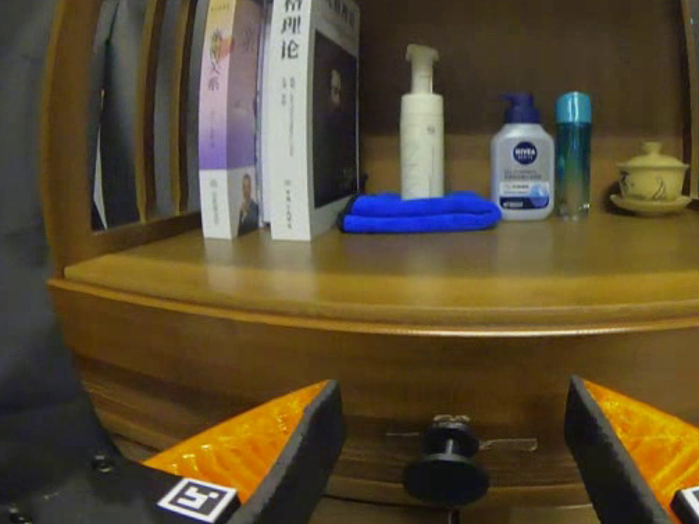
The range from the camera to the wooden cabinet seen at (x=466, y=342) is 18.6cm.
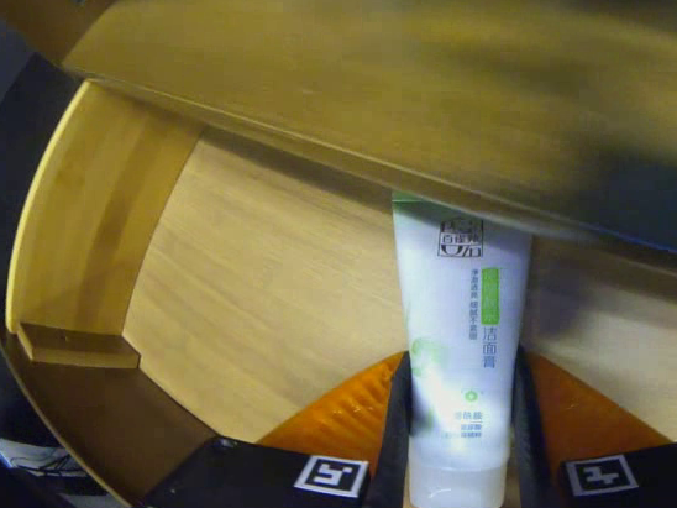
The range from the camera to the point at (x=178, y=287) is 25.9cm.
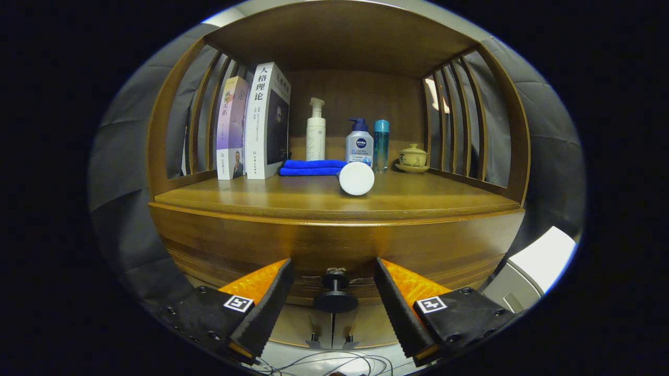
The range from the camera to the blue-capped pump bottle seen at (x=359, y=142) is 34.5cm.
